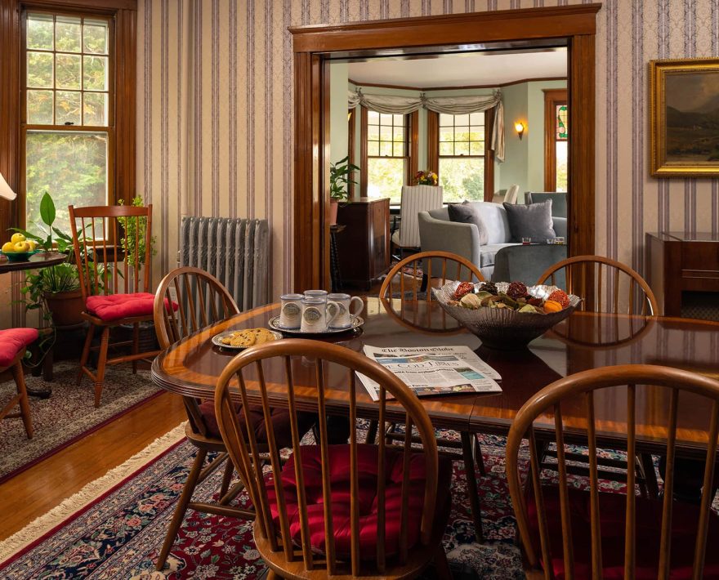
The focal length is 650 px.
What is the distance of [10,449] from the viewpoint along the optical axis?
2785 millimetres

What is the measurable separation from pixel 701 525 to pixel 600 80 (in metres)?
3.08

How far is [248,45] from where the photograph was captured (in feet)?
13.6

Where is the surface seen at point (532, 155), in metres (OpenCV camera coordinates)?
(2.64, -2.05, 9.98)

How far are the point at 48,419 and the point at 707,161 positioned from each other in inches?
142

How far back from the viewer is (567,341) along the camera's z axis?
185 centimetres

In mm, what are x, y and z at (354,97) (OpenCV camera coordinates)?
(-82, -2979, 10109)

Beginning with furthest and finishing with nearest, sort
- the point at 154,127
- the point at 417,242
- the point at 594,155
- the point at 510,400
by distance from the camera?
the point at 417,242, the point at 154,127, the point at 594,155, the point at 510,400

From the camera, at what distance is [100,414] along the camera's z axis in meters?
3.25

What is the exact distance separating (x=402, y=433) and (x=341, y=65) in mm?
5716

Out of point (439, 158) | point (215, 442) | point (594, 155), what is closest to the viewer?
point (215, 442)

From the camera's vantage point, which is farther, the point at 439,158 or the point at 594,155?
the point at 439,158

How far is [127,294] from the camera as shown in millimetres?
3855

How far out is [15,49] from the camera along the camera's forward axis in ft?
13.5

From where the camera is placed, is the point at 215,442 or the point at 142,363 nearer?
the point at 215,442

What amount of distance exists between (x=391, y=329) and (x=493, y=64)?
7.89 metres

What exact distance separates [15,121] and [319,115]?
1.94 metres

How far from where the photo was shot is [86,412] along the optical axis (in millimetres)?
3273

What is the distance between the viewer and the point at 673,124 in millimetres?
3482

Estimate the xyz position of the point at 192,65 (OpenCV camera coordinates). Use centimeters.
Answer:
(-111, -148, 432)

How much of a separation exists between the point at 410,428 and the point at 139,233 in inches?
136

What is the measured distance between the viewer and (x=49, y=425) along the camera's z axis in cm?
309

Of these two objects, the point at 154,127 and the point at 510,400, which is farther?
the point at 154,127
